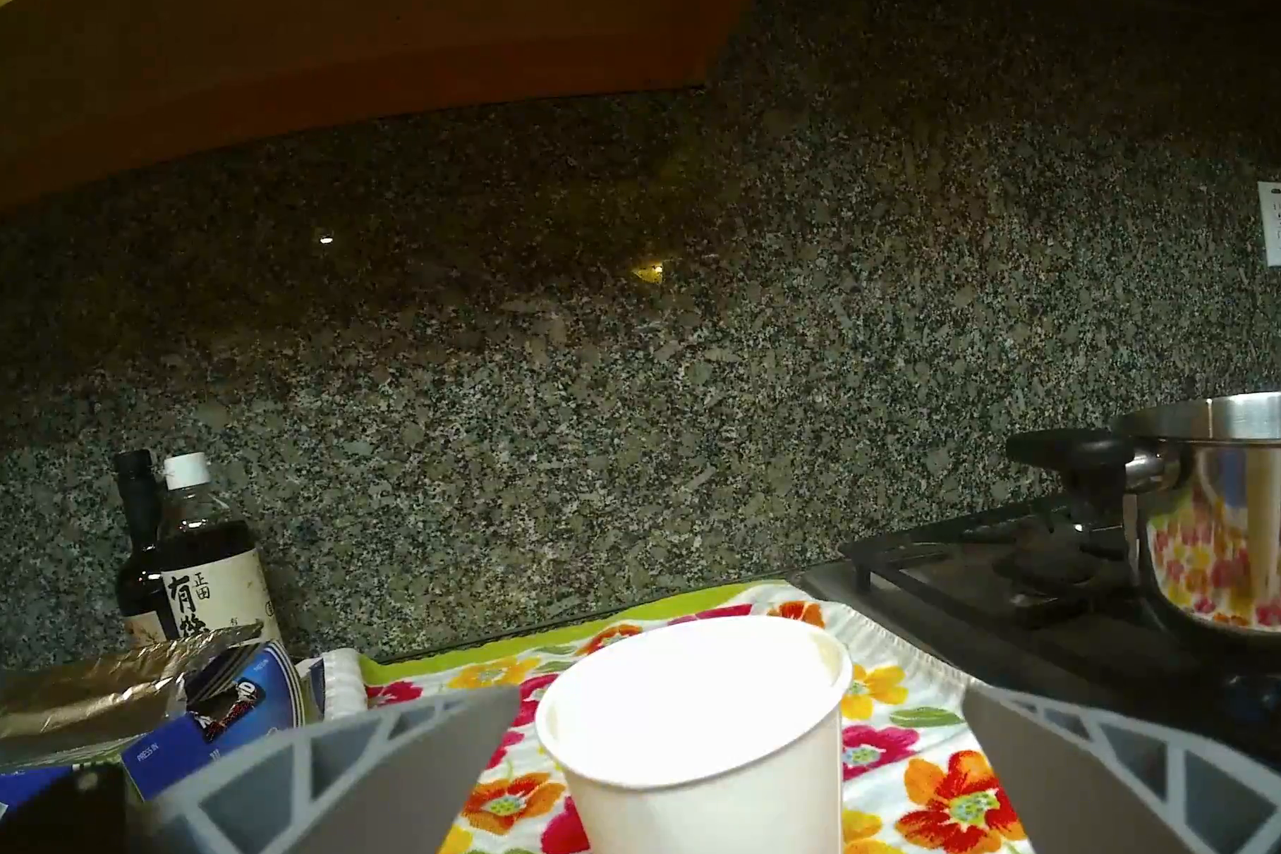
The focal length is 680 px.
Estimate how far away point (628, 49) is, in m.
0.505
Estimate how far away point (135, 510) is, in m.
0.450
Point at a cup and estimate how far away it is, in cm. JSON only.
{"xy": [705, 836], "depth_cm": 14.7}
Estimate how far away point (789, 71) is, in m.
0.602
